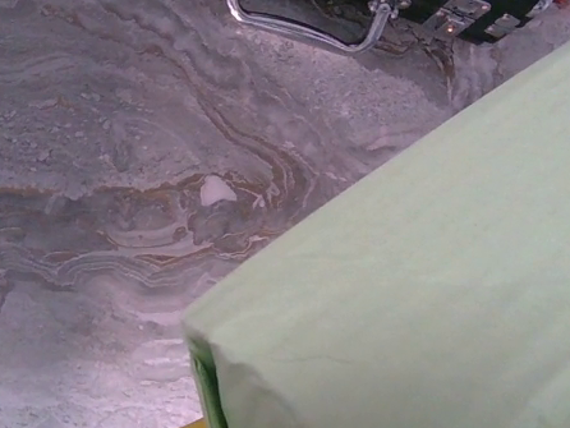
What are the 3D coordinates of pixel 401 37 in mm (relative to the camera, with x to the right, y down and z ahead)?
(82, -124, 367)

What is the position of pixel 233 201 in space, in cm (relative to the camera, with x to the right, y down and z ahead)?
(-3.1, -0.7, 30.2)

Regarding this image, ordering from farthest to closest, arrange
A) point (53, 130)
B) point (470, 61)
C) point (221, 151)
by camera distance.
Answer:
point (470, 61), point (221, 151), point (53, 130)

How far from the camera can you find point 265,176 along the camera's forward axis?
0.312 meters

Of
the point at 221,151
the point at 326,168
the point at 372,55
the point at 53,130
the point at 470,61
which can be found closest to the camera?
the point at 53,130

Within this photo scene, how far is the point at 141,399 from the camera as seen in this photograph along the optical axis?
26.4 centimetres

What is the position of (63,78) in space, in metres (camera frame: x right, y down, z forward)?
(-0.124, -0.076, 0.280)

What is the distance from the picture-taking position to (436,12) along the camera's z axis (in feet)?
1.121

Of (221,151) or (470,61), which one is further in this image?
(470,61)

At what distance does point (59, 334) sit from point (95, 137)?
0.110 meters

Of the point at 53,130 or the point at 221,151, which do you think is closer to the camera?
the point at 53,130

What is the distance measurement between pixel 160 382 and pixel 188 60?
0.190 metres

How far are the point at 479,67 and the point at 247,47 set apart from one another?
0.181 meters

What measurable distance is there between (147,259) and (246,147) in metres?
0.091

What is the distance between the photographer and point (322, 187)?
0.324 meters

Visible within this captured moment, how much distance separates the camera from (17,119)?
10.51 inches

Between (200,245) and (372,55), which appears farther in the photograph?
(372,55)

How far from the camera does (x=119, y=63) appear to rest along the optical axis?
29.2cm

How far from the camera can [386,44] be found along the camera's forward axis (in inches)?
14.22

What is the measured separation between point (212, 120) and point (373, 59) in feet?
0.413

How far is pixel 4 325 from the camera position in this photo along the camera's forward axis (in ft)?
0.810

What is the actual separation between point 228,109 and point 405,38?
5.74 inches

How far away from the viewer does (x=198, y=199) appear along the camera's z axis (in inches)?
11.60
